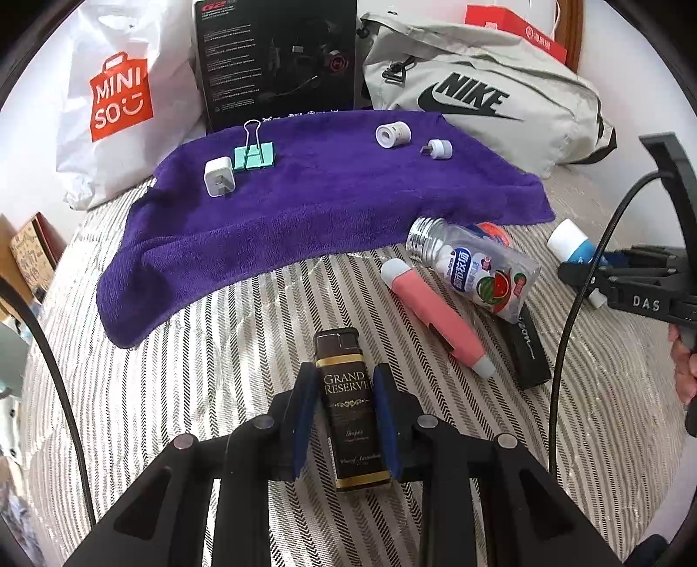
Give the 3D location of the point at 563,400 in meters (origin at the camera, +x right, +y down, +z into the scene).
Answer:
(0.132, 0.059, 0.112)

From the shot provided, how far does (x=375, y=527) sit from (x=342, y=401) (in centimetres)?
6.1

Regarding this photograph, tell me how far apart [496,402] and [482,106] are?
345mm

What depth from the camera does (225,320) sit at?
0.475 ft

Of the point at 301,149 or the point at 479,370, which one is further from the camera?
the point at 301,149

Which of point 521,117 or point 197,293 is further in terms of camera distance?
point 521,117

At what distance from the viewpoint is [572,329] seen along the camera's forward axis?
0.14 meters

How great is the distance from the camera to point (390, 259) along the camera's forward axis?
17.3 cm

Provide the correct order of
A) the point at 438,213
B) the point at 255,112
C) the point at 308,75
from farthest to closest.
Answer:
the point at 255,112
the point at 308,75
the point at 438,213

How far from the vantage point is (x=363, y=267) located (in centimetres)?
16.8

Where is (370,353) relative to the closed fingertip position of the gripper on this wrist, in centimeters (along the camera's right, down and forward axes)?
(1.3, -0.9, 0.4)

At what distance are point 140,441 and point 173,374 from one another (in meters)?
0.05

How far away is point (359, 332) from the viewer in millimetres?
142

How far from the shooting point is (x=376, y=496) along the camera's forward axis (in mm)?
93

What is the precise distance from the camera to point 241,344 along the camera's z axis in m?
0.14

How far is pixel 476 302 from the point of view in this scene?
5.66 inches

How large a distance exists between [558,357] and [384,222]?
14.3 cm

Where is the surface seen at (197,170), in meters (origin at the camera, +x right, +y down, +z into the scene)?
(-0.158, -0.141, 0.231)

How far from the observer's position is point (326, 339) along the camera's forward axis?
5.04 inches

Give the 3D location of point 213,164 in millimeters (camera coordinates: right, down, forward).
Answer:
(-121, -127, 201)

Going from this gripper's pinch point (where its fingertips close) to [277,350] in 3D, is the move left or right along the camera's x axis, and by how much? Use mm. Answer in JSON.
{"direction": "left", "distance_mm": 35}

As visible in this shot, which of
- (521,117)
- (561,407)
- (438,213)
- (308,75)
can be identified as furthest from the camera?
(308,75)

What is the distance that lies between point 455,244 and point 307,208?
85mm

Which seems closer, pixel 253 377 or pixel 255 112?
pixel 253 377

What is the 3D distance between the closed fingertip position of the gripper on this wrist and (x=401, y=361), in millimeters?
30

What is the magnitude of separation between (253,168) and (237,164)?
0.064ft

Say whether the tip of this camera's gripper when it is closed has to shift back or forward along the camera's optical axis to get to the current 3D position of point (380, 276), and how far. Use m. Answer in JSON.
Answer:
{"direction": "forward", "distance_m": 0.028}
